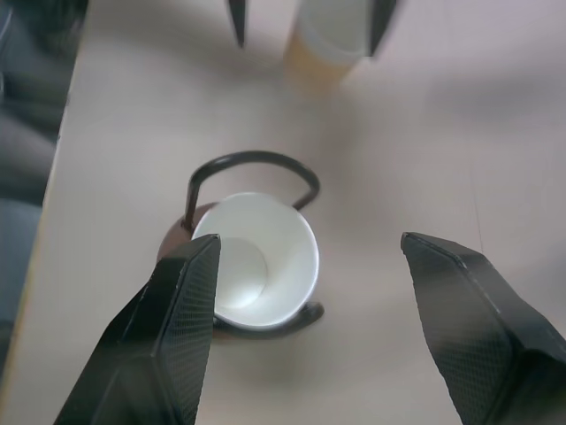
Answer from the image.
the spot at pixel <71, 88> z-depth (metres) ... 0.284
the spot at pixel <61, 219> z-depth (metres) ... 0.255
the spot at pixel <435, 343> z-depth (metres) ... 0.081
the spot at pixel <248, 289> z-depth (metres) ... 0.271
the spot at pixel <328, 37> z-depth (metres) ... 0.268
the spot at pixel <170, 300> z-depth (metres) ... 0.066
